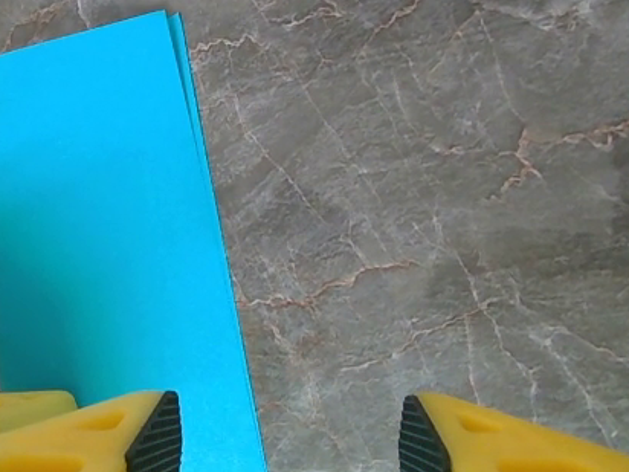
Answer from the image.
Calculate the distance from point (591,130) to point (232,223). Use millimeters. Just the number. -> 90
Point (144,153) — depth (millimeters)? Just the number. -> 169
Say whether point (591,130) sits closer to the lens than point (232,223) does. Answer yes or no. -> yes
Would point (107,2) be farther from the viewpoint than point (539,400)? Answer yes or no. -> yes
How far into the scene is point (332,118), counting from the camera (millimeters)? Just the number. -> 142
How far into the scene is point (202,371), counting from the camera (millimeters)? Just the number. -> 170
